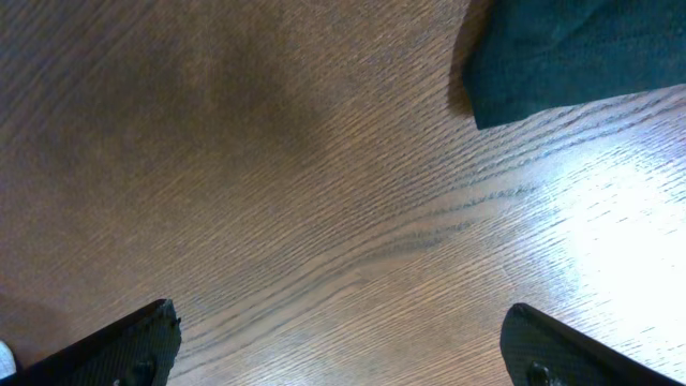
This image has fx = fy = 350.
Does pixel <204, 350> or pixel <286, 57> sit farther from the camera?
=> pixel <204, 350>
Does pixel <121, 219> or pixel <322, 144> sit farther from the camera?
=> pixel <121, 219>
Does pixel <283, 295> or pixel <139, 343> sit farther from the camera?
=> pixel <283, 295>
